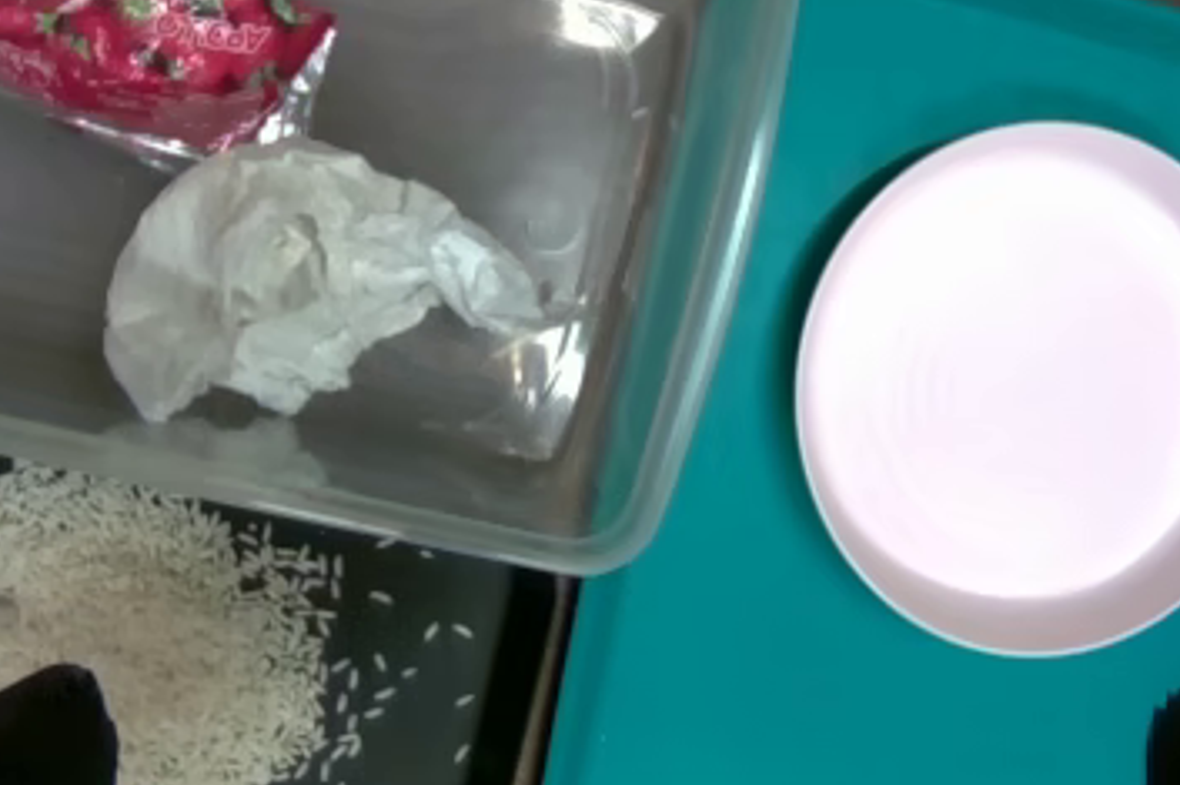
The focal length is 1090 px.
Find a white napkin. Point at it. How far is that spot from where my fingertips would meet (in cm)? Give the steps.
Where the fingertips would meet: pixel (626, 727), depth ≈ 9.5 cm
White napkin: pixel (292, 258), depth ≈ 32.4 cm
Forward = object depth − fingertip depth = 32.4 − 9.5 = 22.9 cm
Right of the fingertips ≈ -10.2 cm
Down from the fingertips ≈ -5.9 cm
Total distance = √(forward² + right² + down²) = √(22.9² + (-10.2)² + (-5.9)²) = 25.8 cm
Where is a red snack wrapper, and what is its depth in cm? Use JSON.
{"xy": [168, 61], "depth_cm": 32.6}
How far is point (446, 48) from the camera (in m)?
0.362
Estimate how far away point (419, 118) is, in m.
0.361
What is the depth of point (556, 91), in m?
0.369
